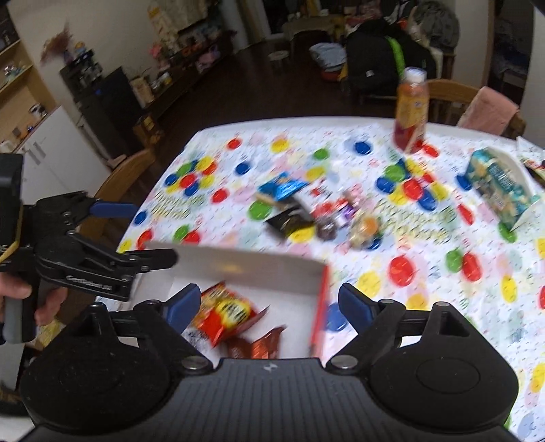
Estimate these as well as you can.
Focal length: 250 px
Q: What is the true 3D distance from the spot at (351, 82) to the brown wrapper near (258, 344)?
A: 1924 millimetres.
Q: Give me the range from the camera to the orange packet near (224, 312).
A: 309 millimetres.
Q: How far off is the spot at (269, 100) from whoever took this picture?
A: 2229 millimetres.
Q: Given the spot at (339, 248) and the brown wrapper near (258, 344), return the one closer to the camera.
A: The brown wrapper near (258, 344).
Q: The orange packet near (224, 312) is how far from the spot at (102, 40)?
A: 2972 millimetres.
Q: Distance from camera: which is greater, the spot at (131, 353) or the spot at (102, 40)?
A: The spot at (102, 40).
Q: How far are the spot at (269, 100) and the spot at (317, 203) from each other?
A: 2154 millimetres.
